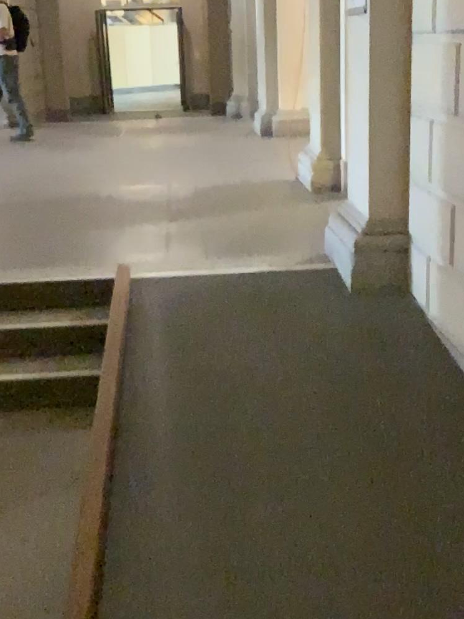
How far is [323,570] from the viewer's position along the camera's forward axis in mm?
2482

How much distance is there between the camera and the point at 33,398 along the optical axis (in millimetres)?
4259

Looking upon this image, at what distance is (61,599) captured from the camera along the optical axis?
108 inches

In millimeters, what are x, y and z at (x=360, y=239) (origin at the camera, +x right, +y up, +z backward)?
(594, 322, -4604)

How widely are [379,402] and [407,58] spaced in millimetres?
1624

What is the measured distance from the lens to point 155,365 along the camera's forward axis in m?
3.69

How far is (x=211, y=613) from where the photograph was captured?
2346 millimetres

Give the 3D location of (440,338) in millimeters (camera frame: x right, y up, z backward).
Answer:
(794, -108, -3795)

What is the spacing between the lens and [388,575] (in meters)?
2.45

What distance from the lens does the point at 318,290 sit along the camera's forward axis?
439cm

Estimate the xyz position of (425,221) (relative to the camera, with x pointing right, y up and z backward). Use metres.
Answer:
(0.78, 0.36, -4.01)

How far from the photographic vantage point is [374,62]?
450cm

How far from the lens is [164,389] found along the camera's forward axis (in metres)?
3.51

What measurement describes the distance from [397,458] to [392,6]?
2.19 metres
